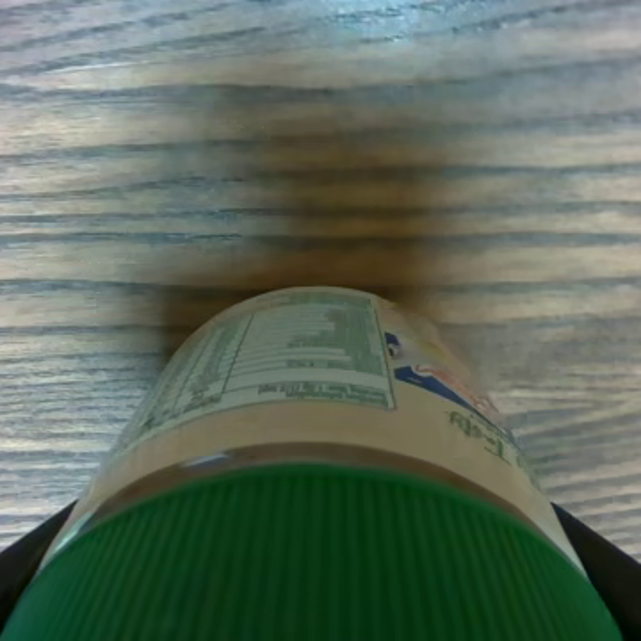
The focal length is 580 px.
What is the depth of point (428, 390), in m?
0.08
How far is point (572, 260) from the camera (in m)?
0.11
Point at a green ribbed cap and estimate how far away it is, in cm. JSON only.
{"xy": [310, 552], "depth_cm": 5.4}
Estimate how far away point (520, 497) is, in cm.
6.8
